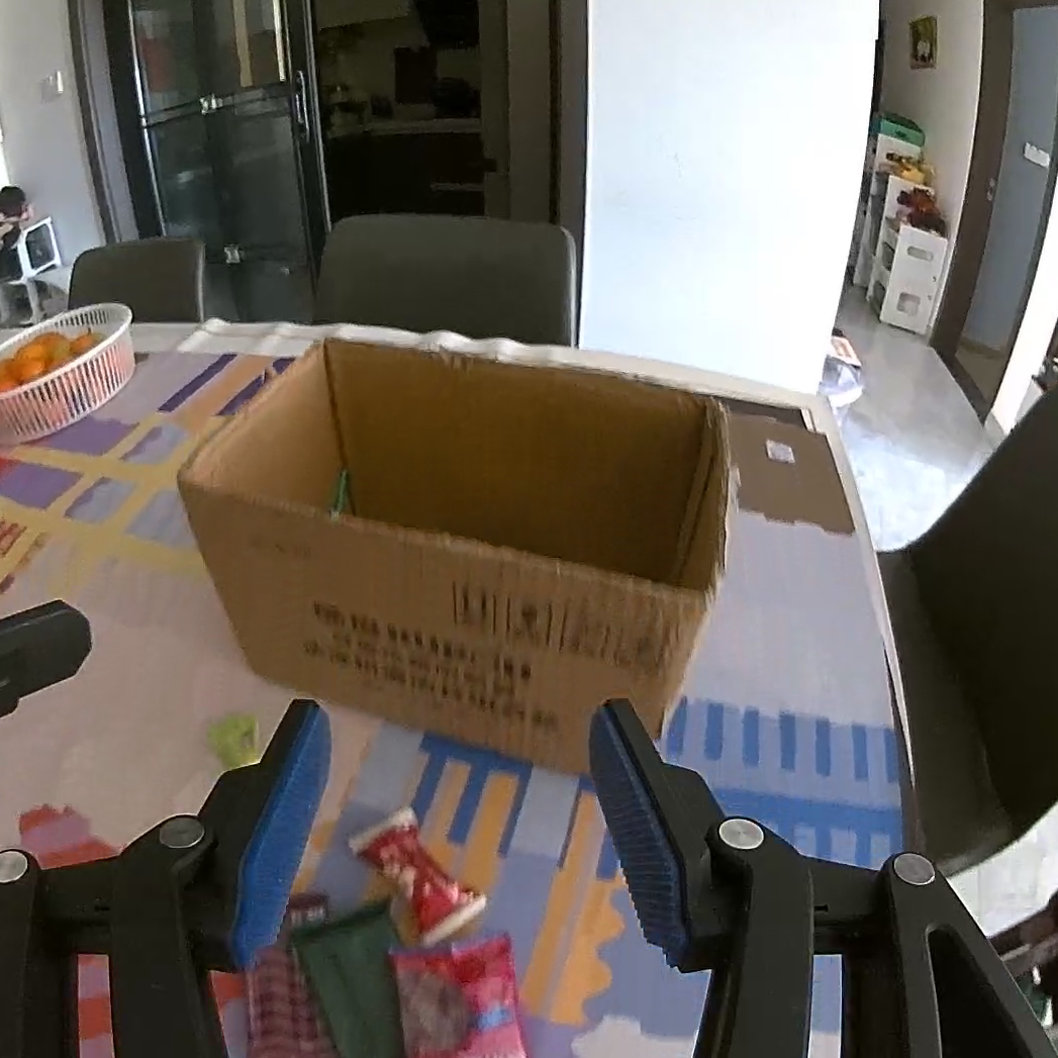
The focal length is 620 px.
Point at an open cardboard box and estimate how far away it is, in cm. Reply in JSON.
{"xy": [482, 629], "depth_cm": 23.8}
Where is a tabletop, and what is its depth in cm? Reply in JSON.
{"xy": [785, 740], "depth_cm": 30.5}
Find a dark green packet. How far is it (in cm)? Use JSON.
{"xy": [351, 992], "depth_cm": 21.1}
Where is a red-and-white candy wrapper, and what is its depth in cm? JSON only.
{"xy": [418, 871], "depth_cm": 25.1}
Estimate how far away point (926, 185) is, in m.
2.276
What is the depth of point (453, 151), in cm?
283.7
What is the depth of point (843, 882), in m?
0.066
